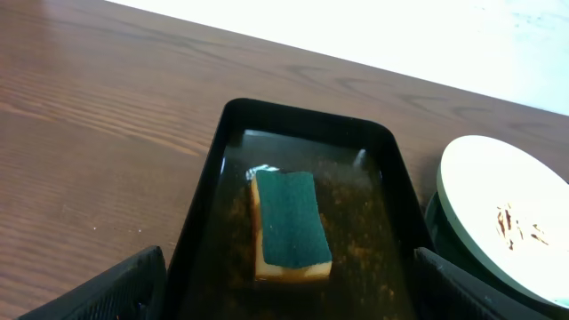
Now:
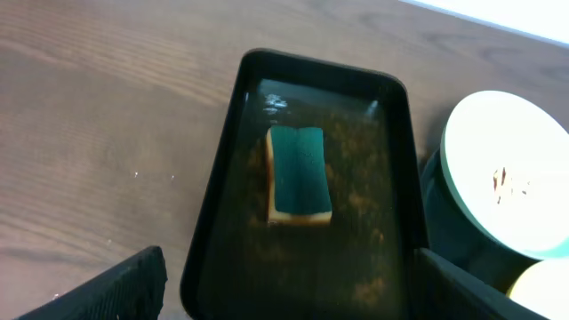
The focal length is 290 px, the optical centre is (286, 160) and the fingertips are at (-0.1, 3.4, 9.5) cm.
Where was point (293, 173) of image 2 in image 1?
[283, 219]
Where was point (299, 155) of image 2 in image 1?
[288, 198]
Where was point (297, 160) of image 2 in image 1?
[287, 204]
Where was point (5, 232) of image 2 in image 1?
out of view
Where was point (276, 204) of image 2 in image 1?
[264, 256]
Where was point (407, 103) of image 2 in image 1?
[396, 145]
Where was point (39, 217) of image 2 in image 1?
out of view
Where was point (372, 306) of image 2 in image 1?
out of view
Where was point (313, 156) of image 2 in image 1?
[304, 199]
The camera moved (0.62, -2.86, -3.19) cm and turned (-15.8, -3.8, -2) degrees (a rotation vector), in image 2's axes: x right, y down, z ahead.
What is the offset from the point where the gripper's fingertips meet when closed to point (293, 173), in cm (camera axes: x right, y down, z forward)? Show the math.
Same point in image 1: (283, 219)
Lens distortion: small
With the camera's turn undone = (283, 219) rotated by (15.8, 3.8, 2) degrees = (302, 138)
Shift in y = 138 - 173 = -35 px
Pixels from centre = 138 - 160 = -22 px
Depth = (focal length · move down - pixels from centre · move ahead) / shift = (290 · (-2.86) - (-22) · (-3.19)) / (-35) = (-829.4 - 70.18) / (-35) = -899.58 / (-35) = 25.7 cm
Right of the camera = (x - centre x) · depth / focal length = (293 - 286) · 25.7 / 290 = 0.6 cm
Down from the camera = (y - centre y) · depth / focal length = (173 - 160) · 25.7 / 290 = 1.2 cm
From the fingertips = (right, down, depth) - fingertips = (0.6, 1.2, 25.7) - (-0.1, 3.4, 9.5) = (0.7, -2.2, 16.2) cm
Is that point where the fingertips would close? no
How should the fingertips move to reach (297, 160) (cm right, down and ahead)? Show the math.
Same point in image 1: (287, 204)
Lens distortion: small
With the camera's turn undone = (287, 204) rotated by (15.8, 3.8, 2) degrees = (306, 124)
Shift in y = 124 - 160 = -36 px
Pixels from centre = 124 - 160 = -36 px
Depth = (focal length · move down - pixels from centre · move ahead) / shift = (290 · (-2.86) - (-36) · (-3.19)) / (-36) = (-829.4 - 114.84) / (-36) = -944.24 / (-36) = 26.2 cm
Right of the camera = (x - centre x) · depth / focal length = (297 - 286) · 26.2 / 290 = 1.0 cm
Down from the camera = (y - centre y) · depth / focal length = (160 - 160) · 26.2 / 290 = 0.0 cm
From the fingertips = (right, down, depth) - fingertips = (1.0, 0.0, 26.2) - (-0.1, 3.4, 9.5) = (1.1, -3.4, 16.7) cm
Is that point where the fingertips would close? no
